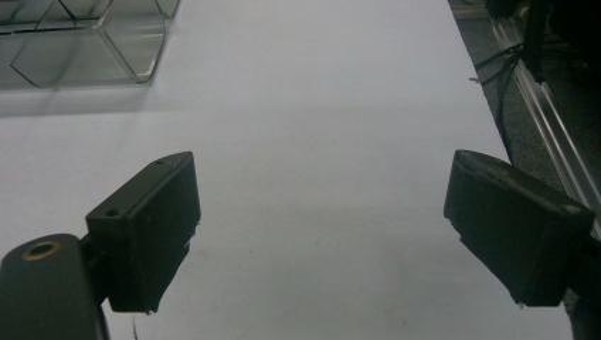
Compute the depth of the box located at (x=85, y=43) in camera coordinates. Answer in centimeters. Number only. 14.7
Estimate depth: the spot at pixel (x=262, y=169). Answer in centimeters. Number only. 15.1
Can you tell if the spot at pixel (x=435, y=116) is more than 8 cm away from the camera? yes
